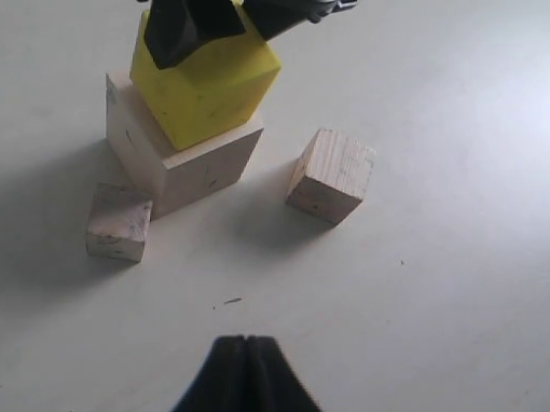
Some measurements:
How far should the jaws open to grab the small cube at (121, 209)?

0.038 m

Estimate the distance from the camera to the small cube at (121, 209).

0.359 m

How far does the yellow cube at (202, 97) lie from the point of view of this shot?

0.296 m

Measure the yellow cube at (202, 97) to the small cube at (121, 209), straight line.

0.105 m

